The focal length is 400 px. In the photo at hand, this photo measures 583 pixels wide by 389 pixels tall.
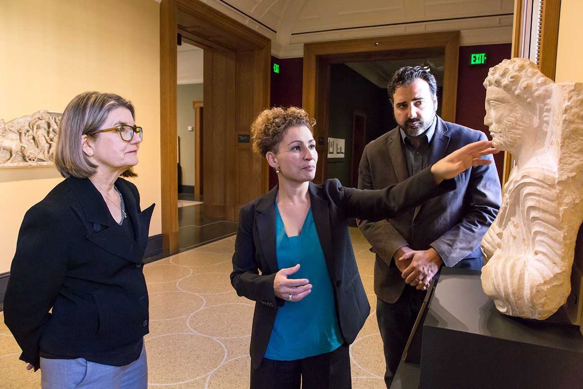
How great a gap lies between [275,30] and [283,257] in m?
6.23

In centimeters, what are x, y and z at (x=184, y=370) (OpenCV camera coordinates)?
(-65, 107, 242)

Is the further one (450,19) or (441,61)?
(441,61)

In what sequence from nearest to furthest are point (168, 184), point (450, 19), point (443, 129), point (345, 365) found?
point (345, 365) < point (443, 129) < point (168, 184) < point (450, 19)

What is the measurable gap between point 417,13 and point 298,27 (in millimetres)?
1970

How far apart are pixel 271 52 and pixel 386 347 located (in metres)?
6.05

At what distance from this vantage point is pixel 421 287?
160 centimetres

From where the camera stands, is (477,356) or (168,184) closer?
(477,356)

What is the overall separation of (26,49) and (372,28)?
479cm

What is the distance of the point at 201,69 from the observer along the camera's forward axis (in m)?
10.5

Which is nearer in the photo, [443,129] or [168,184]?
[443,129]

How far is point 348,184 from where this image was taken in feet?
33.3

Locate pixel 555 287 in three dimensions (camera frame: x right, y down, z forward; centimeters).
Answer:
(62, 22, 92)

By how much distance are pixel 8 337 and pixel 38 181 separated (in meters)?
1.36

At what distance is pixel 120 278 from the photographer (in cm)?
129

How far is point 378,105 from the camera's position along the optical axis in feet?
40.7

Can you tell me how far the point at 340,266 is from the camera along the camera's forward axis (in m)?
1.43

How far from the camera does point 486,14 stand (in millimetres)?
5625

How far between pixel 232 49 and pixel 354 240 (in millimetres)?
3843

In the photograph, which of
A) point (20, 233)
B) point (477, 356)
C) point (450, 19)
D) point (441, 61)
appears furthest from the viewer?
point (441, 61)

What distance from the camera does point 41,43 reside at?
3.43m

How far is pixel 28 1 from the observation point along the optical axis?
130 inches

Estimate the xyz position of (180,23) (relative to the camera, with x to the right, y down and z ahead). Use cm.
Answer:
(-151, -232, 537)
